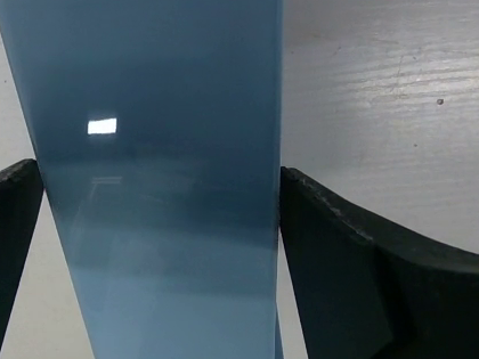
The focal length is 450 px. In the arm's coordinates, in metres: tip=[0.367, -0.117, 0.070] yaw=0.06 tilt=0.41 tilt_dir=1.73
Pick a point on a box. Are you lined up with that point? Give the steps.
Box: at (153, 189)
Going straight down, the gripper lands at: (156, 173)
Error right in the picture ≈ 0.000 m
Error up in the picture ≈ 0.003 m
Picture right, in the arm's axes = (cos(yaw), sin(yaw)) = (cos(0.06), sin(0.06)) = (0.998, 0.060)
Picture up, in the arm's axes = (-sin(yaw), cos(yaw)) = (-0.060, 0.998)
Move = error right * picture right + error up * picture up = 0.000 * (0.998, 0.060) + 0.003 * (-0.060, 0.998) = (0.000, 0.003) m
New position = tip + move = (0.367, -0.117) + (0.000, 0.003) = (0.367, -0.114) m
Length of the move = sqrt(0.000^2 + 0.003^2) = 0.003 m
Lined up (within 0.02 m)? 0.003 < 0.02, so yes
